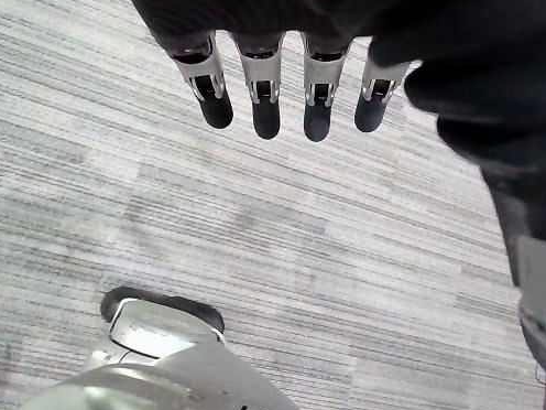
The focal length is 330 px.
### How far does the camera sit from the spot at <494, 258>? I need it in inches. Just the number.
25.4

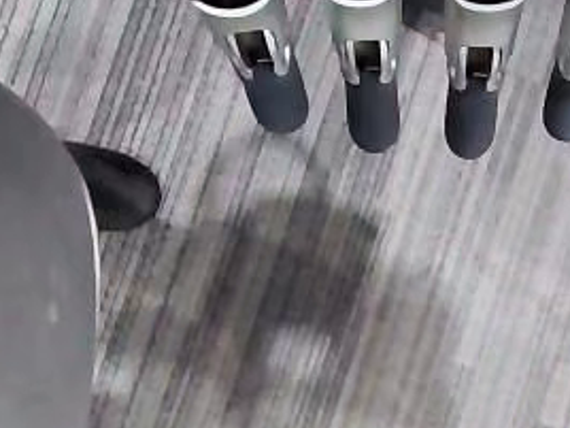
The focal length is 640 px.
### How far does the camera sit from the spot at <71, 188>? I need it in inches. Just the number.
8.1

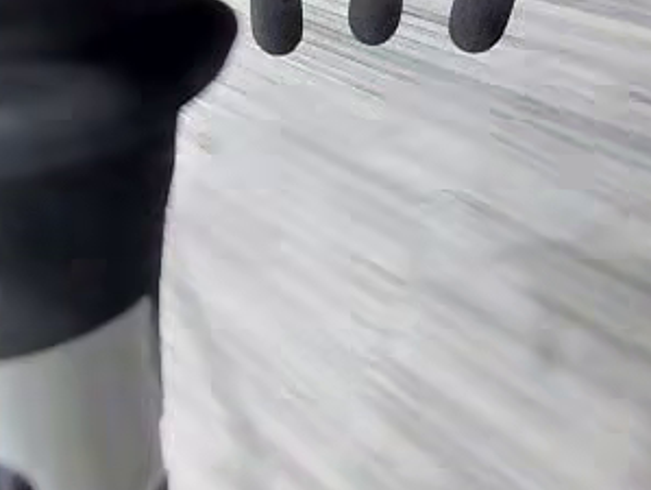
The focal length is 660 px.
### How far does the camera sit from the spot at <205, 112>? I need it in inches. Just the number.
35.5

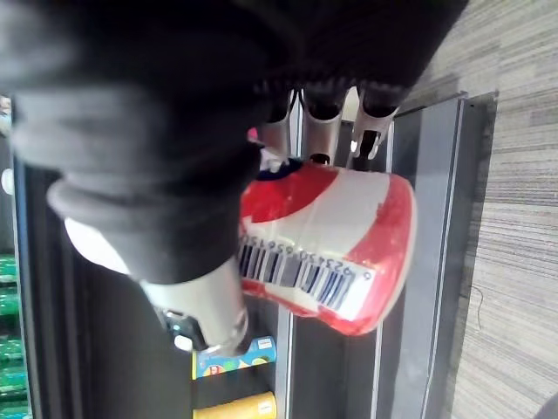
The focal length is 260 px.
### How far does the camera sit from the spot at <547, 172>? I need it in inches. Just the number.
20.7

